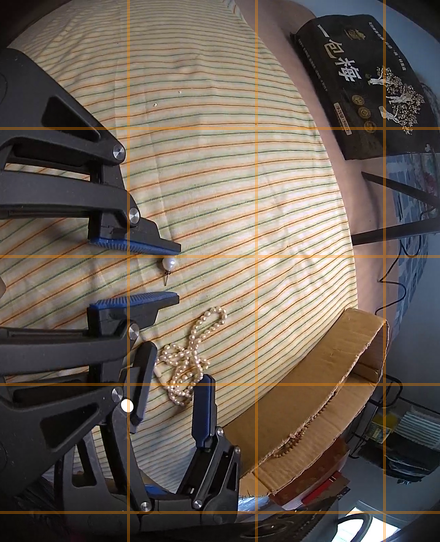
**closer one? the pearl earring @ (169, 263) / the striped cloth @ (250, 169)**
The pearl earring

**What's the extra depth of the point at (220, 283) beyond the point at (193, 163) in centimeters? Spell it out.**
Two centimetres

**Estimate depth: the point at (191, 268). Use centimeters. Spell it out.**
Fourteen centimetres

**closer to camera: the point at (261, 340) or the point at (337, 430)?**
The point at (261, 340)

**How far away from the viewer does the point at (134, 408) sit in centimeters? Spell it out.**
Nine centimetres

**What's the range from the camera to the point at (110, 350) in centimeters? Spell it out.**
Six centimetres

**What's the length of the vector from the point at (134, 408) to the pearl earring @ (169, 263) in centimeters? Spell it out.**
Nine centimetres

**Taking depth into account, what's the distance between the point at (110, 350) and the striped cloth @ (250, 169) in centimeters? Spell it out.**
Fifteen centimetres

